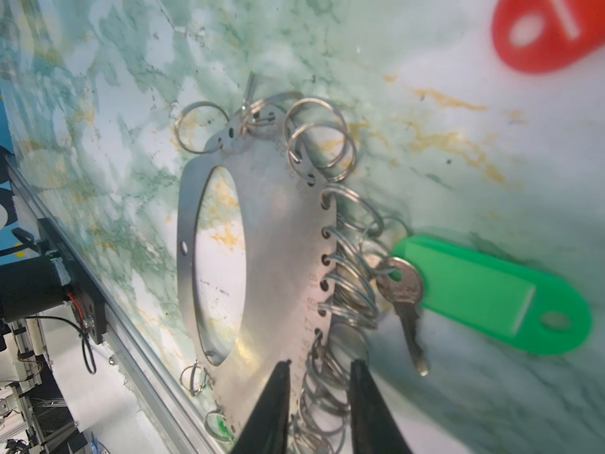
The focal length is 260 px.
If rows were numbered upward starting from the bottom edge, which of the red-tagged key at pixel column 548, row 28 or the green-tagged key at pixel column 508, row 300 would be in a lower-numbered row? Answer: the green-tagged key
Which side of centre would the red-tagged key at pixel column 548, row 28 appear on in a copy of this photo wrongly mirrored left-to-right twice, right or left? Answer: right
